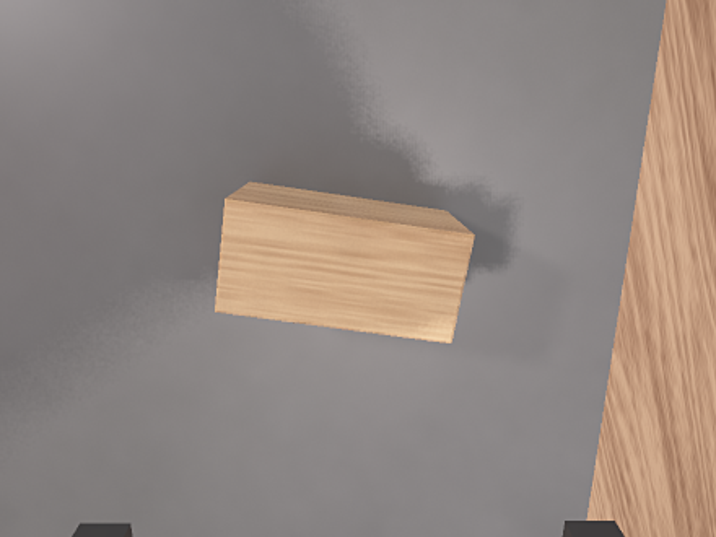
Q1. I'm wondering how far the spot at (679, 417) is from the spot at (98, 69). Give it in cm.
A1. 28.6cm

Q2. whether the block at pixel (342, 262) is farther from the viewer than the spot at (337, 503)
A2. no

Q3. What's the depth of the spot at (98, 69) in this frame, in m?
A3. 0.191m

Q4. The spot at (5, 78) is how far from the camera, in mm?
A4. 191mm

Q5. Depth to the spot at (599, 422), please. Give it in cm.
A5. 23.9cm

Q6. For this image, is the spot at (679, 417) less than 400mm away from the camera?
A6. yes

